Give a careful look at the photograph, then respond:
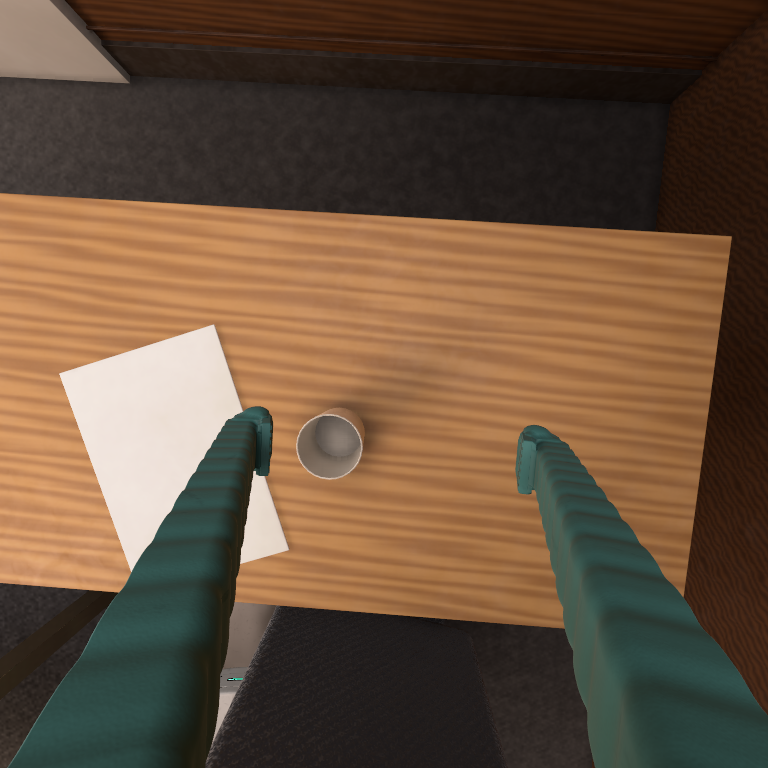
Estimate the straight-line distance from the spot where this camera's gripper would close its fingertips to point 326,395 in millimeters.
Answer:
274

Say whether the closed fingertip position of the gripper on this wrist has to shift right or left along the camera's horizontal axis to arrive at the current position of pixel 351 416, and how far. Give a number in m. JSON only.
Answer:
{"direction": "left", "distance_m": 0.052}

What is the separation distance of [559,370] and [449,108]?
1.182 meters

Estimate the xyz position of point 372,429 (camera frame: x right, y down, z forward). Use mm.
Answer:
(-17, 68, 556)

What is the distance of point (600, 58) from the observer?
1110 millimetres

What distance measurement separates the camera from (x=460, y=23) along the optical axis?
3.365 feet

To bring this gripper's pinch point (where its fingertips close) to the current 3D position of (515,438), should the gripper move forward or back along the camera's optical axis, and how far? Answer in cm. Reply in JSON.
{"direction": "forward", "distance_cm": 25.3}

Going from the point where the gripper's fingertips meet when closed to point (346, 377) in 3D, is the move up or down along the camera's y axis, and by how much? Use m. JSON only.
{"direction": "up", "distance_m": 0.058}

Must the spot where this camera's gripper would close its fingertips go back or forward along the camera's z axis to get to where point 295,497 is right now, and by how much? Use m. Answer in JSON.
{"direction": "forward", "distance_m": 0.268}

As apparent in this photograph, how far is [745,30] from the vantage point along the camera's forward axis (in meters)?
0.989

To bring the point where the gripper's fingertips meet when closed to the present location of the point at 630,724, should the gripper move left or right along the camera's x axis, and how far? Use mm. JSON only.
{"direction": "right", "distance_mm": 33}

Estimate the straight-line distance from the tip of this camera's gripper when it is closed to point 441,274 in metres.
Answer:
0.324

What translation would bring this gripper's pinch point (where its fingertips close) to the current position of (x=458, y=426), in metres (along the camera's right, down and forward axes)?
(0.103, 0.015, 0.254)

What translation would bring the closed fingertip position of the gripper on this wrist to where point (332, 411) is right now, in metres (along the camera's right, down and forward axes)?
(-0.077, -0.012, 0.197)

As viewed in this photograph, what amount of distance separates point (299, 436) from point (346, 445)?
0.104 metres

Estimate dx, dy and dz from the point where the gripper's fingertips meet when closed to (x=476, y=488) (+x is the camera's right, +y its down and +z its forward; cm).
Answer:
(13.1, 10.8, 26.0)

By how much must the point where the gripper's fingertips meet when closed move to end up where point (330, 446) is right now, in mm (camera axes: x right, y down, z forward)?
(-88, 45, 257)

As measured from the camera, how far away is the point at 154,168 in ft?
4.322

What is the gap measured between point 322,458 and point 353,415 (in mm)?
76

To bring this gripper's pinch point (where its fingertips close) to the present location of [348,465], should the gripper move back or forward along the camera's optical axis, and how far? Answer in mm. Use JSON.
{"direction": "forward", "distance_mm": 201}
